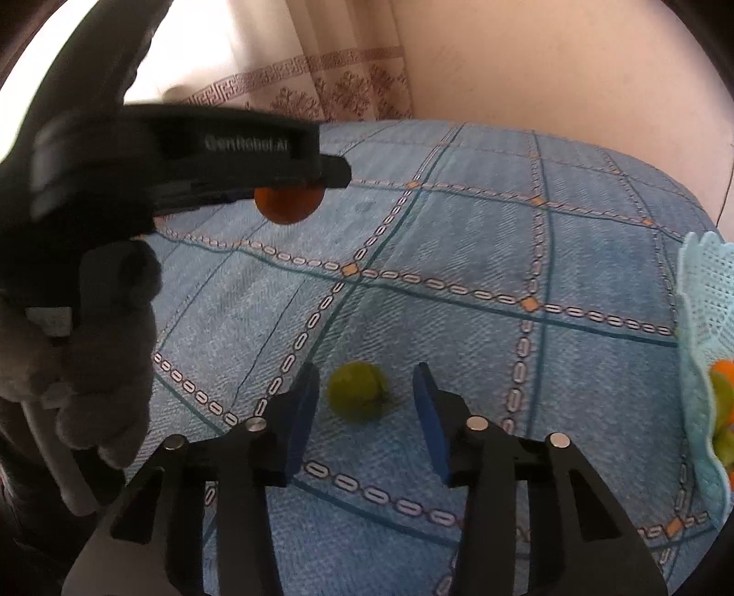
- the orange seen at [288, 206] depth (from camera) (centimetres): 13.4
- line length the green fruit seen at [358, 392] to the orange seen at [288, 206] (centimetres): 9.6
- depth of the spot at [527, 202] (centimetres): 21.7
- the spot at [384, 138] → the spot at [430, 498] length (centimetres): 43.2
- Euclidean distance the spot at [527, 202] to the spot at [508, 381] (centimetres): 17.7
- depth of the green fruit seen at [358, 392] (centimetres): 12.1
- estimated depth of the spot at [339, 74] (centimetres): 60.2
- distance the spot at [339, 299] to the spot at [339, 74] (centimetres): 75.6
